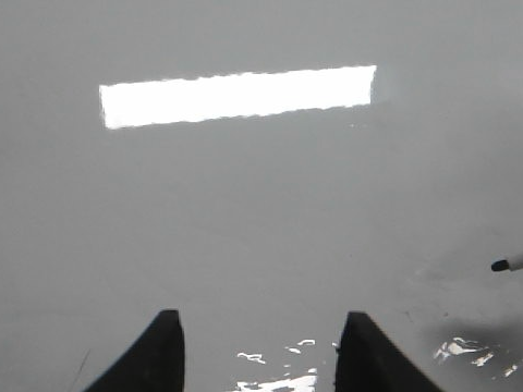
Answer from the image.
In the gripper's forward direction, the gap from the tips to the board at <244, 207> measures 13.5 cm.
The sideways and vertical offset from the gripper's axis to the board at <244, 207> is 0.7 cm left and 2.1 cm down.
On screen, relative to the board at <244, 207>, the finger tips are lower.
